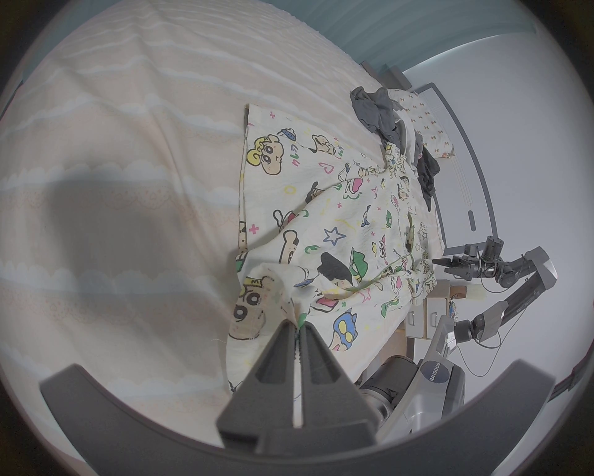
Of the two, point (402,227) and point (167,118), the farther is point (402,227).
The camera is separated from point (240,222) by 12.5 centimeters.
Seen from the camera, point (342,212) lies at a depth of 19.7 centimeters.
The direct distance between point (342,212) and point (382,281) works out to 11.4 centimeters.
In the comparison between point (334,229) and point (193,261), the closer to the camera is point (193,261).
In this image, the depth of point (382,281) is roughly 20.7 centimeters.
